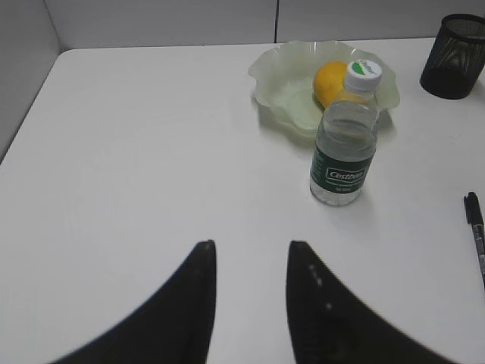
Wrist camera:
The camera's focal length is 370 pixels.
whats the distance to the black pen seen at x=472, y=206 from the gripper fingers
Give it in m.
0.407 m.

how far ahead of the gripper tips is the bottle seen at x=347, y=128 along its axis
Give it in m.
0.251 m.

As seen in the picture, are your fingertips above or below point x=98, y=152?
Below.

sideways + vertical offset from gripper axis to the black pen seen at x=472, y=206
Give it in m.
Right 0.260 m; down 0.124 m.

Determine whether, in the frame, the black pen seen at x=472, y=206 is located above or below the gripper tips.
Above.

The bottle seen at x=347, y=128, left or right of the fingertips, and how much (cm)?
Right 9.8 cm.

